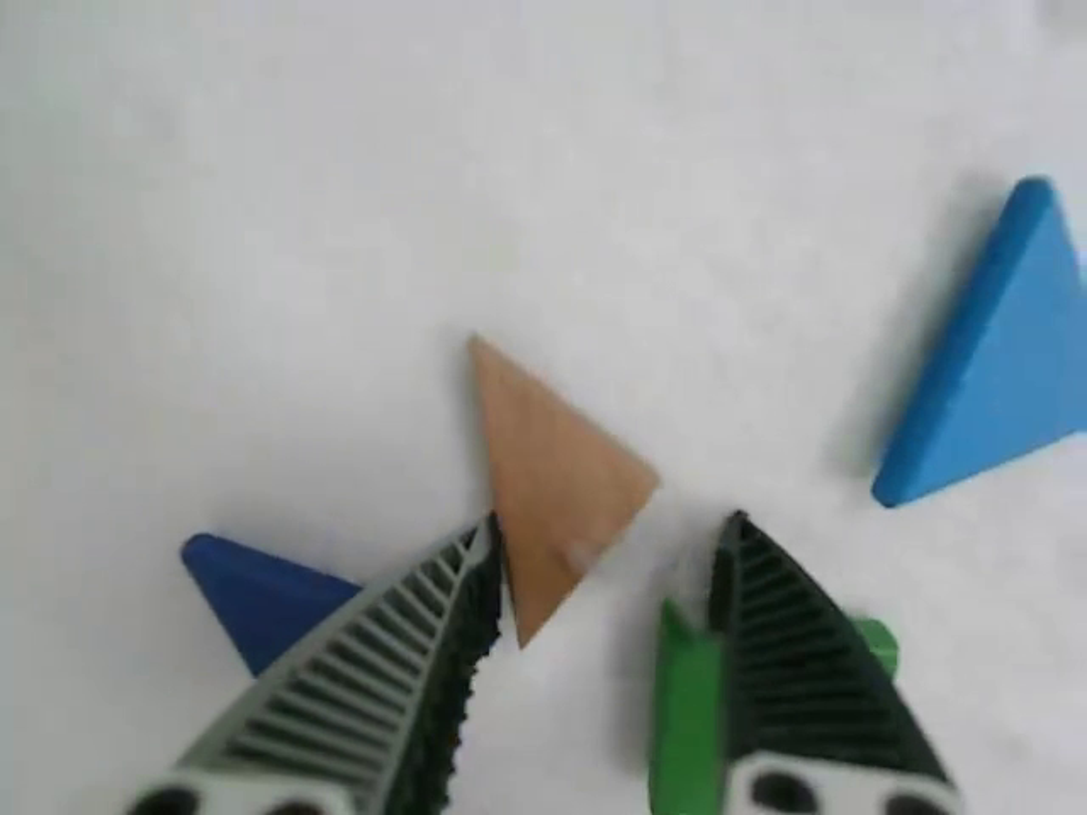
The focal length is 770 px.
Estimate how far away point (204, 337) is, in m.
0.124
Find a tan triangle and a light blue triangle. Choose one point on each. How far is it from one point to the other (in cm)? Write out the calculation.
Tan triangle: pixel (552, 484), depth ≈ 12.3 cm
Light blue triangle: pixel (1002, 364), depth ≈ 10.9 cm
Gap in the image plane ≈ 6.6 cm
Depth gap = 12.3 - 10.9 = 1.4 cm
Straight-line distance = sqrt(gap in the image plane^2 + depth gap^2) = sqrt(6.6^2 + 1.4^2) = 6.7 cm
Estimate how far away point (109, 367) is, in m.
0.127
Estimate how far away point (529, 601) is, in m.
0.129
